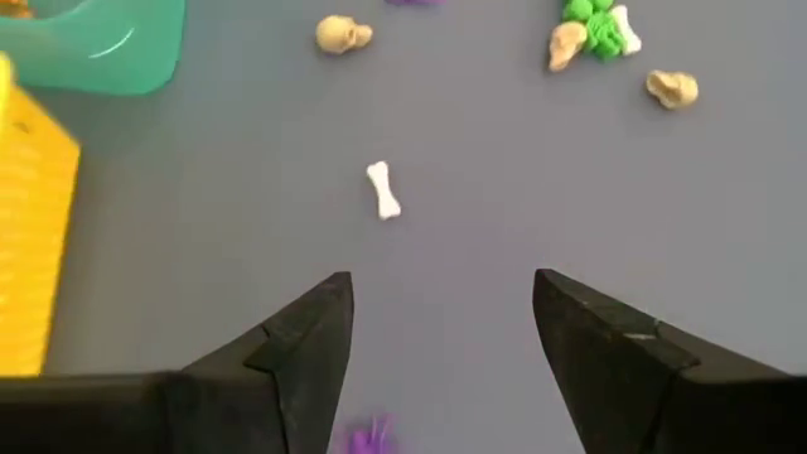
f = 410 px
1. Is it true that the part of the yellow basket at (38, 145) is anywhere but the left half of the image?
1) yes
2) no
2)
2. Is a right pan the correct fix for the yellow basket at (38, 145) being off-centre?
1) yes
2) no
2)
